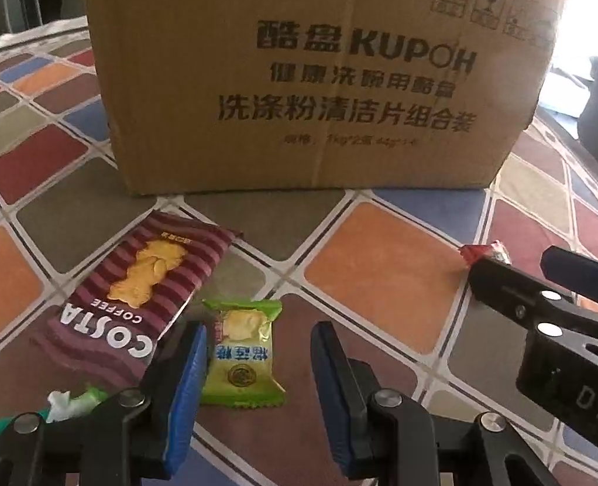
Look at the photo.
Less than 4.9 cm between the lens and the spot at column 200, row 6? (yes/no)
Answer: no
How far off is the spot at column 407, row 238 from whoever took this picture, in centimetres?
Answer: 18.1 cm
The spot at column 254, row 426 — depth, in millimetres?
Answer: 113 mm
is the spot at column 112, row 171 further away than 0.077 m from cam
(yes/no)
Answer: yes
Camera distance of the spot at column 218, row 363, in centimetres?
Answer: 11.4 cm
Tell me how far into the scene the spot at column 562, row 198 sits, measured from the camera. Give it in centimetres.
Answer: 23.6 cm
